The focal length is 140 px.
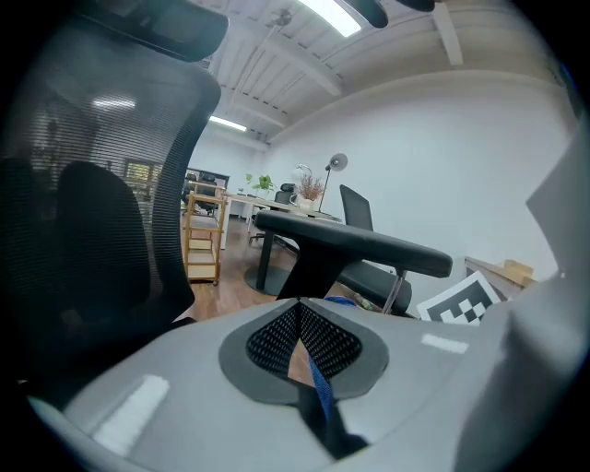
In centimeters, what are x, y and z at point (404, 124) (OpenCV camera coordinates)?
(116.1, -114.2, 103.7)

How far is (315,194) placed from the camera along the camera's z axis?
3.296 ft

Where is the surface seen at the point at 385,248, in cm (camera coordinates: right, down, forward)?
(9.5, 1.8, 13.1)

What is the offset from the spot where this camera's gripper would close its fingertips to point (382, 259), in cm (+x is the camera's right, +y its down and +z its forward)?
(8.5, -2.3, 2.4)

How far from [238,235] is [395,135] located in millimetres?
2868

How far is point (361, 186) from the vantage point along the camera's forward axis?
1.505 meters

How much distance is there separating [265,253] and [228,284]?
0.439 metres

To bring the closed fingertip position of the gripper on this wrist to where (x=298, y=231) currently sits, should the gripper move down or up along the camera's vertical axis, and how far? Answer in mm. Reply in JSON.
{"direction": "up", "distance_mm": 53}

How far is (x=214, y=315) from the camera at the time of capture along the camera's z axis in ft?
2.386

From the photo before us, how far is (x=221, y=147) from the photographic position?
145.96 inches

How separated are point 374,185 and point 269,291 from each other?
1516mm

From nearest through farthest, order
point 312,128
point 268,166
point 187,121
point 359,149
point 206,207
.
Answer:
1. point 187,121
2. point 359,149
3. point 312,128
4. point 206,207
5. point 268,166

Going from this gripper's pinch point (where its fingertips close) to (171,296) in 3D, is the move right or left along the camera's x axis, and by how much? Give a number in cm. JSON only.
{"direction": "left", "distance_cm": 23.6}

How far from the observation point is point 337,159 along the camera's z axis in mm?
986

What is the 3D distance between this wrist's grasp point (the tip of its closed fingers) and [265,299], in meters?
1.075

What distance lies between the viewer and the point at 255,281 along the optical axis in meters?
1.212

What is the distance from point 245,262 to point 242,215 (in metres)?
3.243

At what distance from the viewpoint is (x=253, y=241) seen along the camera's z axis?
2475mm

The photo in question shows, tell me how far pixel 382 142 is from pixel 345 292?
5.722 feet

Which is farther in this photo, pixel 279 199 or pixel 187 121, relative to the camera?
pixel 279 199

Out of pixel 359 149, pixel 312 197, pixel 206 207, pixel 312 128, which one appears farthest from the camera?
pixel 206 207

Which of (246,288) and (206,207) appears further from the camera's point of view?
(206,207)

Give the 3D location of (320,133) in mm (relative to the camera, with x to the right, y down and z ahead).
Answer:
(428, -1697, 2090)

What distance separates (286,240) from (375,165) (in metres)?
1.893

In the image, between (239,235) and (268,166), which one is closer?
(239,235)

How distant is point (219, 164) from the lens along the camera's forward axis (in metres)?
3.883

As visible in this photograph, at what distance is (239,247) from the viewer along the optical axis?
198.2 centimetres
